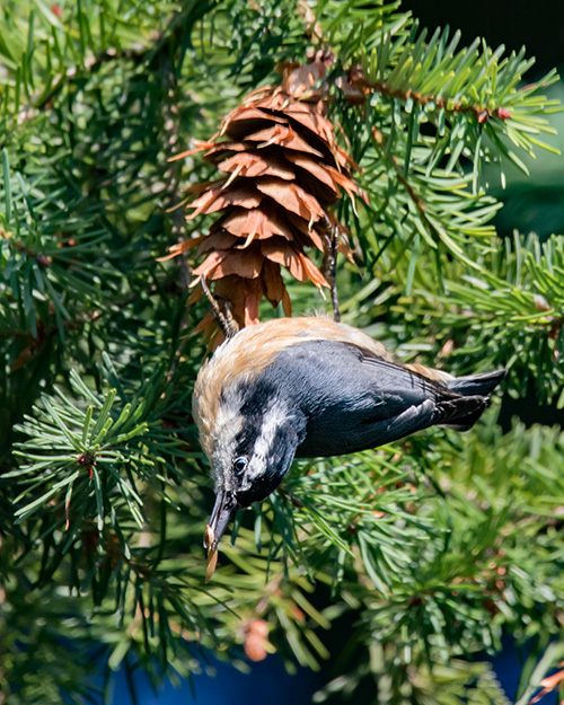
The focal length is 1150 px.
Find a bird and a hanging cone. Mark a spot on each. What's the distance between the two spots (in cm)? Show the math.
Bird: at (314, 404), depth ~ 26.2 cm
Hanging cone: at (270, 196), depth ~ 24.9 cm
Gap across the image ~ 4.7 cm
Depth gap = 26.2 - 24.9 = 1.3 cm
Distance = sqrt(gap across the image**2 + depth gap**2) = sqrt(4.7**2 + 1.3**2) = 4.9 cm
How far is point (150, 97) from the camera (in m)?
0.29
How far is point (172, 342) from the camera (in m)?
0.28
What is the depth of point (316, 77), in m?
0.26
